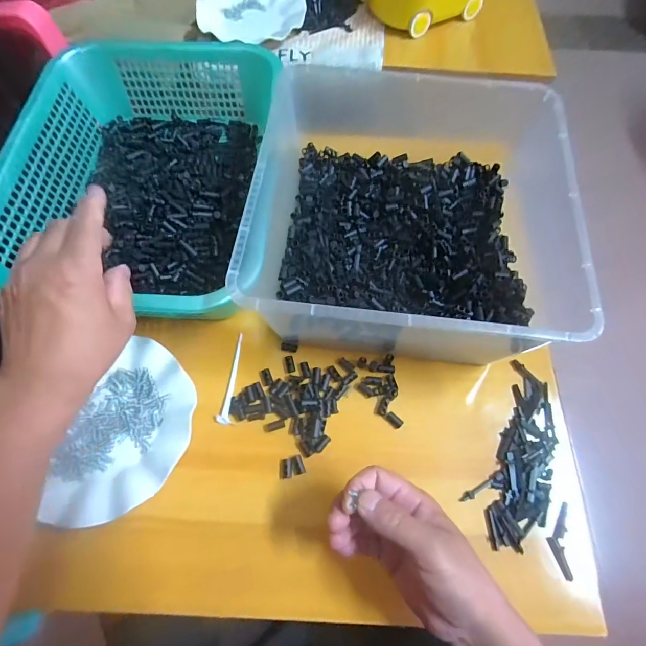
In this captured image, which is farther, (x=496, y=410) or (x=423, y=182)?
(x=423, y=182)

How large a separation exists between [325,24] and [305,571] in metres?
0.802

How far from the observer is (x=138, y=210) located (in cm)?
48.6

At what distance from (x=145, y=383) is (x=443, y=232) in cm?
37.7

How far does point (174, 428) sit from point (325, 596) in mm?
211

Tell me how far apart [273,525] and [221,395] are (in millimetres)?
138

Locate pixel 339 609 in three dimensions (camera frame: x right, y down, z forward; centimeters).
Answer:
(1.5, 25.3, 34.4)

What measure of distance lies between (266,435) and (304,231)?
0.235 m

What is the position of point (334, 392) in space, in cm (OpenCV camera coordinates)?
(1.2, 7.5, 41.9)

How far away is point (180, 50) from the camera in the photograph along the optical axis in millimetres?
528

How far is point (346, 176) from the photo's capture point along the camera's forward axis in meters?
0.494

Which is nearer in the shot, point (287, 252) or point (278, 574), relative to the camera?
point (278, 574)

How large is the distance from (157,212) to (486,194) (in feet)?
1.316

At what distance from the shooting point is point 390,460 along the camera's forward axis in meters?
0.392

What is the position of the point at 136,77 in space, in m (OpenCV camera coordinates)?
(-0.261, -0.343, 0.545)

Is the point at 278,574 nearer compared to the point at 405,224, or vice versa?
the point at 278,574

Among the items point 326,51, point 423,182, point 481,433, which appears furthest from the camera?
point 326,51

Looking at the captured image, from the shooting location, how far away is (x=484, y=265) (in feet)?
1.397

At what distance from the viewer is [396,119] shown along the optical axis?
1.699 feet

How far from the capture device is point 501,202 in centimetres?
47.1

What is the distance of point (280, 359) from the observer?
0.434 m

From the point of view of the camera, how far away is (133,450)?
0.393m

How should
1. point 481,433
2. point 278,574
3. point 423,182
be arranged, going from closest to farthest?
point 278,574
point 481,433
point 423,182
